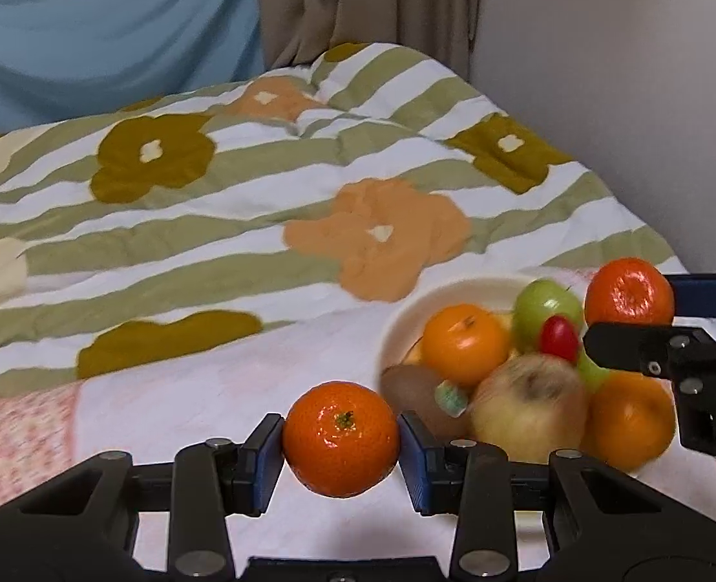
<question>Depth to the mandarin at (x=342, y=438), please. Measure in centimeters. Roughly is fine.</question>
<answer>13</answer>
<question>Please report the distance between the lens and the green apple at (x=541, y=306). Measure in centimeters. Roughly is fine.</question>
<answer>32</answer>
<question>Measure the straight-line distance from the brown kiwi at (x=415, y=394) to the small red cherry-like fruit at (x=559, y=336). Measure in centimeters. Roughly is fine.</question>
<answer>10</answer>
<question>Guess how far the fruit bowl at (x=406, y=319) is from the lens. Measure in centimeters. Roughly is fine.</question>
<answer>34</answer>
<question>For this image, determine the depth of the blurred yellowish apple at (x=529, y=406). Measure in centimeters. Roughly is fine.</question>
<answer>25</answer>
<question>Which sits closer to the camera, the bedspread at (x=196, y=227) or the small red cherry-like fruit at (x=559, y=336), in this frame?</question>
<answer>small red cherry-like fruit</answer>
